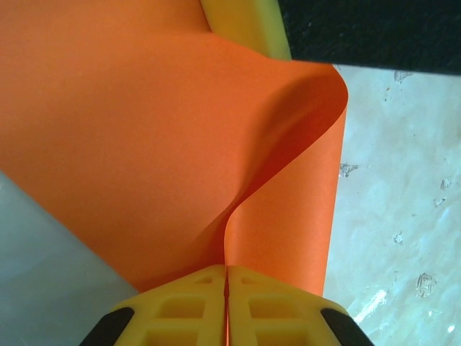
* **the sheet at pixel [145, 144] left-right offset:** 23 millimetres left
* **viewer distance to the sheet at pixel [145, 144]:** 79 millimetres
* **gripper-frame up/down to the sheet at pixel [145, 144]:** 45 millimetres up
